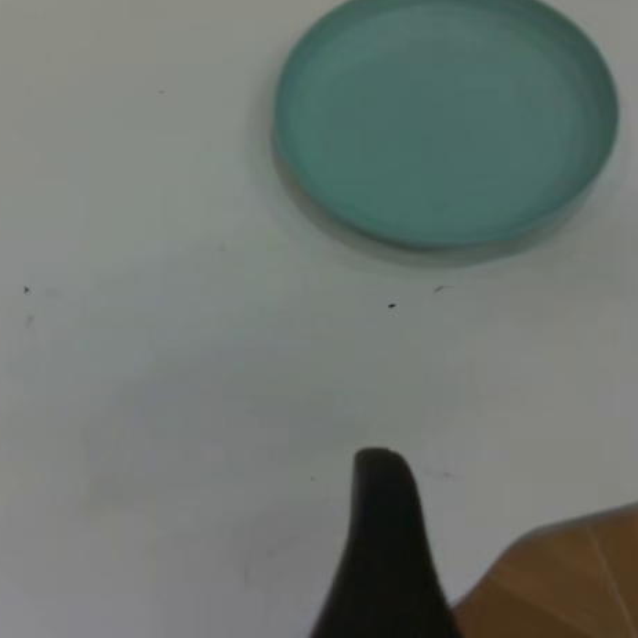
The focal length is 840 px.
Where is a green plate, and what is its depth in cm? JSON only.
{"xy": [446, 112], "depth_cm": 52.4}
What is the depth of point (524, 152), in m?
0.508
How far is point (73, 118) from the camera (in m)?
0.554
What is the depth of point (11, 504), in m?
0.444
